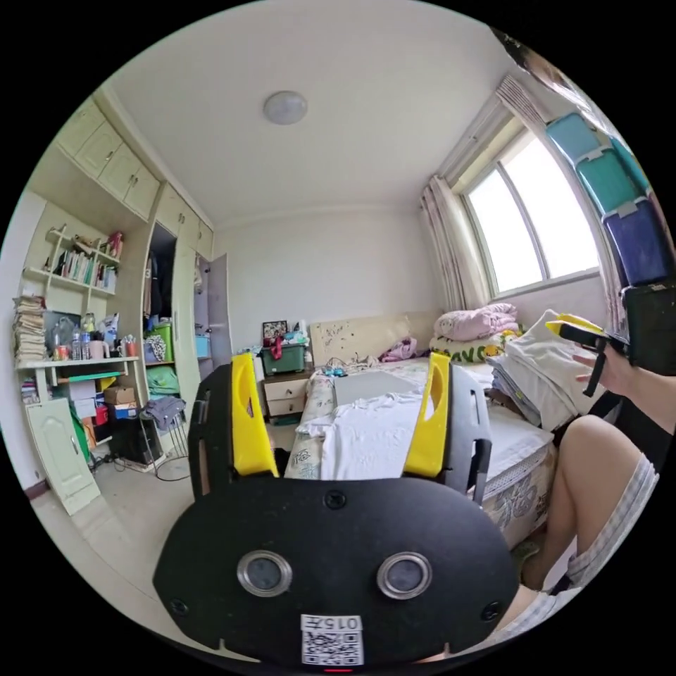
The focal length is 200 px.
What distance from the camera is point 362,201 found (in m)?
2.849

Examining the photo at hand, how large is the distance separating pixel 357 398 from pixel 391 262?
2558 millimetres

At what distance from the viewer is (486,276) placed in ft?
6.998

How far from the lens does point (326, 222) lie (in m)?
2.880

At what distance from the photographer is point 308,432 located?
29.27 inches

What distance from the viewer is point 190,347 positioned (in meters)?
2.084

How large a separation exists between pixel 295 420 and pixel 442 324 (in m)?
2.025

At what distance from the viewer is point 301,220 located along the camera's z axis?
9.351 feet

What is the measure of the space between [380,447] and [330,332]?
92.13 inches

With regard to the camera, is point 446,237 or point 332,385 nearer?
point 332,385

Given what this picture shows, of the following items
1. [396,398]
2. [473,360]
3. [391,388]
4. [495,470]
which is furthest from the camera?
[473,360]

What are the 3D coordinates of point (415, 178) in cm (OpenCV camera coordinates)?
(112.5, -252.7, 225.0)

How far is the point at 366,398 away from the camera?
3.524ft

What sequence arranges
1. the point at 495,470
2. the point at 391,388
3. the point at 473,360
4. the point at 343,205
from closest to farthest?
1. the point at 495,470
2. the point at 391,388
3. the point at 473,360
4. the point at 343,205

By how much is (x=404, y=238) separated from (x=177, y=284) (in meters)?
3.440

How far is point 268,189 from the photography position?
7.322 ft

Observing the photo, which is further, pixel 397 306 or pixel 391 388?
pixel 397 306

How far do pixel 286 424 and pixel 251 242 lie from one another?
278.7 centimetres

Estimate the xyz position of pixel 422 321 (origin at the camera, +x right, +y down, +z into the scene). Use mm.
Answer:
(1279, -363, 2934)

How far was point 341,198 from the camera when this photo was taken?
8.955 ft

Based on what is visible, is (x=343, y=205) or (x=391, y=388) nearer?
(x=391, y=388)

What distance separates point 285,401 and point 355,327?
4.638 feet

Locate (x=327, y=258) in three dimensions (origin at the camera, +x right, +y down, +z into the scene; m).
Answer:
(-0.218, -1.316, 2.868)
